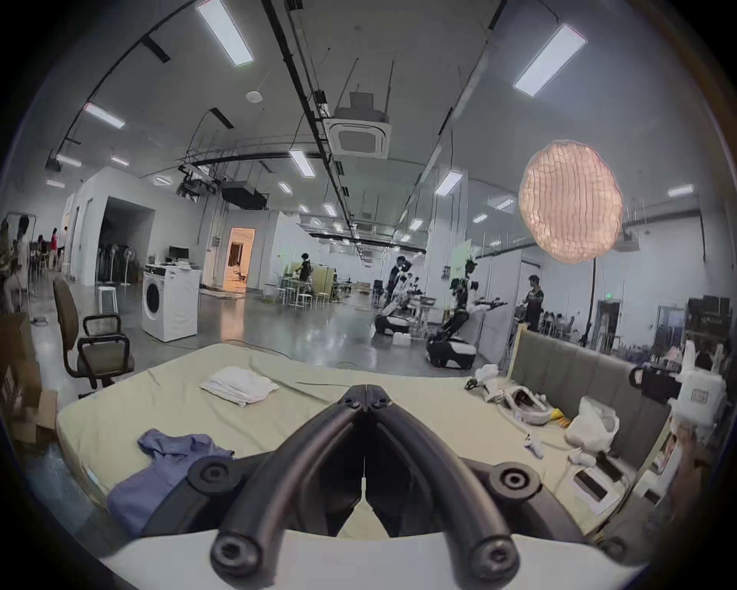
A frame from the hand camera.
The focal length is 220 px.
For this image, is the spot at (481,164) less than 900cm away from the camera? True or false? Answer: True
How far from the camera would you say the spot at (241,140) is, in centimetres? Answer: 512.3cm
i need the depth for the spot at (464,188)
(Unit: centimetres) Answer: 615.9cm
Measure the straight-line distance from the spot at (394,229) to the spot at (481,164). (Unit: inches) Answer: 163.8in
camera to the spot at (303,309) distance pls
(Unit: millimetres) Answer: 5844mm
